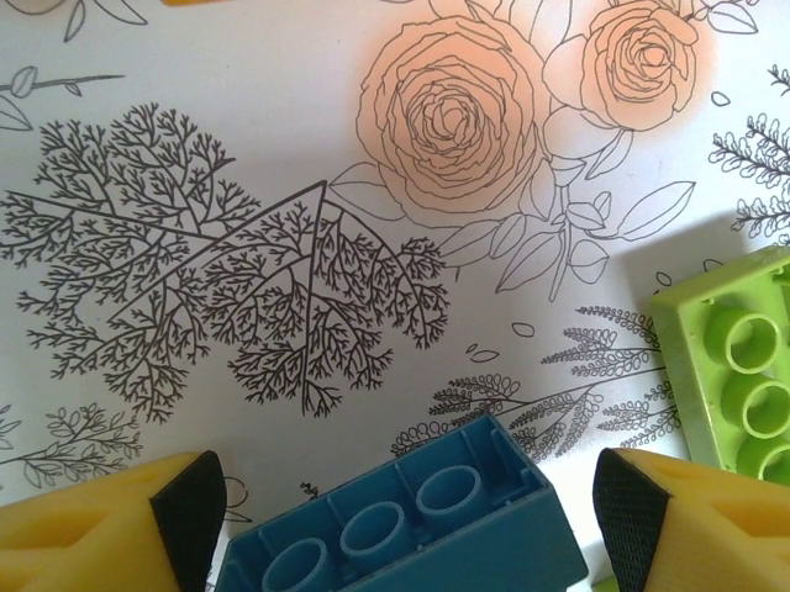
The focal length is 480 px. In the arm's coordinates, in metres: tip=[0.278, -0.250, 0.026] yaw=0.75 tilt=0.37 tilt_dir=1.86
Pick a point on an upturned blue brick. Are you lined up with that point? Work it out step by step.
Upturned blue brick: at (414, 556)
Spot straight below the gripper: (408, 472)
Offset right in the image ≈ -0.003 m
Offset up in the image ≈ -0.004 m
Image right, in the arm's axes = (cos(yaw), sin(yaw)) = (cos(0.75), sin(0.75)) = (0.732, 0.682)
Image up, in the arm's axes = (-sin(yaw), cos(yaw)) = (-0.682, 0.732)
Move = offset right * image right + offset up * image up = -0.003 * (0.732, 0.682) + (-0.004) * (-0.682, 0.732) = (0.001, -0.005) m
Goal = tip + move = (0.278, -0.250) + (0.001, -0.005) = (0.279, -0.255) m
Length of the move = sqrt(0.001^2 + (-0.005)^2) = 0.005 m
Lined up (within 0.02 m)? 0.005 < 0.02, so yes
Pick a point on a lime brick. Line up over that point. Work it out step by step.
Lime brick: at (735, 358)
Spot straight below the gripper: (408, 472)
Offset right in the image ≈ 0.073 m
Offset up in the image ≈ 0.018 m
Image right, in the arm's axes = (cos(yaw), sin(yaw)) = (cos(0.75), sin(0.75)) = (0.732, 0.682)
Image up, in the arm's axes = (-sin(yaw), cos(yaw)) = (-0.682, 0.732)
Move = offset right * image right + offset up * image up = 0.073 * (0.732, 0.682) + 0.018 * (-0.682, 0.732) = (0.041, 0.063) m
Goal = tip + move = (0.278, -0.250) + (0.041, 0.063) = (0.319, -0.187) m
Length of the move = sqrt(0.041^2 + 0.063^2) = 0.075 m
Lined up to begin with (within 0.02 m)? 0.075 >= 0.02, so no
